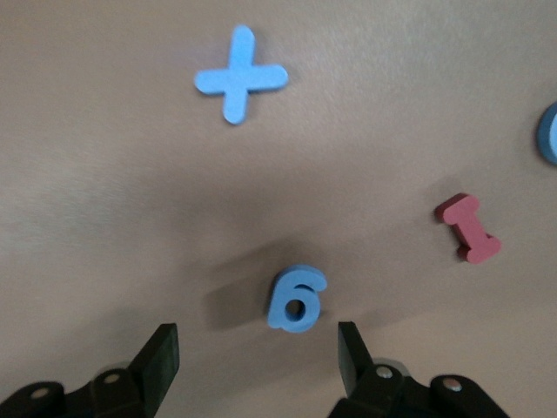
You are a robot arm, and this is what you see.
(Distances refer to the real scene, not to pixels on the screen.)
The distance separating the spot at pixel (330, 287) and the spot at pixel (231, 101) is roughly 97 millimeters.
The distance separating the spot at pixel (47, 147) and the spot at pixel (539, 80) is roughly 217 millimeters.
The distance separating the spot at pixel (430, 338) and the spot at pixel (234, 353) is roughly 100 millimeters.
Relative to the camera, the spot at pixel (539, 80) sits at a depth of 142 millimeters.
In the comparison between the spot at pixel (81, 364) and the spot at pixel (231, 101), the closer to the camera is the spot at pixel (231, 101).
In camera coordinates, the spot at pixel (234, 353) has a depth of 171 millimeters.
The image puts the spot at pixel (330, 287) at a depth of 164 millimeters.
